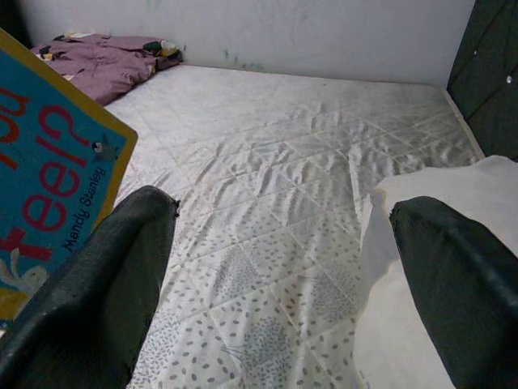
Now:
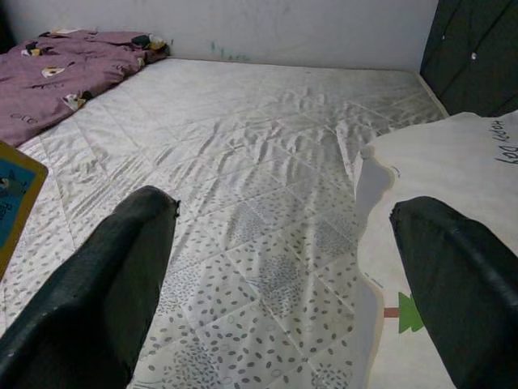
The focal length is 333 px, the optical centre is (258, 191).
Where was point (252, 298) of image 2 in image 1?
[231, 375]
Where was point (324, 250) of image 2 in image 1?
[320, 313]
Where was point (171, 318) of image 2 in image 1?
out of view
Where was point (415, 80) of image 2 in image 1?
[441, 97]
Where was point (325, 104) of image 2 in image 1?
[339, 124]
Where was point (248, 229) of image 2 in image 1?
[238, 281]
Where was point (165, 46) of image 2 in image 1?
[177, 52]
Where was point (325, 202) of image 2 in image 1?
[328, 249]
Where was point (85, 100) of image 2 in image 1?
hidden
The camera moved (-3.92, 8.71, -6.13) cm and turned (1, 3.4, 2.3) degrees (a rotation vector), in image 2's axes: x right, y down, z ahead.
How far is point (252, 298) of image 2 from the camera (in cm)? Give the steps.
In image 1: (231, 375)
Lens distortion: small
Corrected for the turn = (231, 375) rotated by (-1, -3.4, -2.3) degrees = (218, 385)
Shift in y = 385 - 298 = 87 px
Pixels from centre = 385 - 191 = 194 px
Depth = (focal length * move down - pixels from centre * move ahead) / shift = (333 * 8.71 - 194 * (-6.13)) / 87 = (2900.43 - (-1189.22)) / 87 = 4089.65 / 87 = 47.0 cm
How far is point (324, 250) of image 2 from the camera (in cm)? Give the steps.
In image 1: (320, 313)
Lens distortion: small
Corrected for the turn = (320, 313) rotated by (-1, -3.4, -2.3) degrees = (305, 316)
Shift in y = 316 - 250 = 66 px
Pixels from centre = 316 - 191 = 125 px
Depth = (focal length * move down - pixels from centre * move ahead) / shift = (333 * 8.71 - 125 * (-6.13)) / 66 = (2900.43 - (-766.25)) / 66 = 3666.68 / 66 = 55.6 cm
